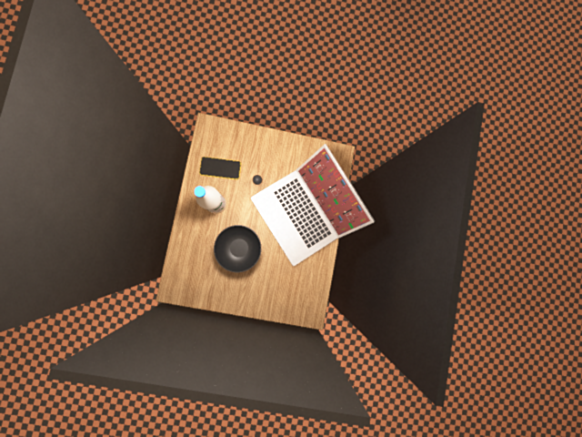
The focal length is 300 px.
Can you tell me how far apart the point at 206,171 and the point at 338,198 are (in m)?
0.523

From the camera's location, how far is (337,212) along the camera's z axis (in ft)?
3.694

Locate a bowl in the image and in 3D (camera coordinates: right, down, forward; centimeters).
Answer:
[237, 248], at (-20.8, 11.9, 115.6)

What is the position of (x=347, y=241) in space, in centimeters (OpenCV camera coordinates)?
(33.8, 13.8, 176.3)

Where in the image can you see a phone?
(220, 167)

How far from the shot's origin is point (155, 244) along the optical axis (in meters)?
1.491

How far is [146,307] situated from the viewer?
190.4 cm

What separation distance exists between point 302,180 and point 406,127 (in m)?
1.340

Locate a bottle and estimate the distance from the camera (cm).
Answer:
(210,199), 94.5 cm

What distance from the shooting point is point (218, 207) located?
1.041 metres

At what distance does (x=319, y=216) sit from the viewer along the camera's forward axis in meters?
1.184

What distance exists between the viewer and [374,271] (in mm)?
1263

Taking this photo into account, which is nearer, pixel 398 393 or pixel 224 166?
pixel 224 166

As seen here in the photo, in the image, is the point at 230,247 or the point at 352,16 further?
the point at 352,16

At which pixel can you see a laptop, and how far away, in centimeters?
[312, 207], 118.5 centimeters

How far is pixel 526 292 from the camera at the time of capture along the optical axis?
2.124m

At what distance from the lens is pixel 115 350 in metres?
0.731

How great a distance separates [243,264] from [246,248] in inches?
2.44

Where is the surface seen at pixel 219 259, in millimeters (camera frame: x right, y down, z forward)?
(-267, 155, 1108)

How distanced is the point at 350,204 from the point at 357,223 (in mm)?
76

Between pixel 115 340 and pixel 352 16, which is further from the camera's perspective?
pixel 352 16
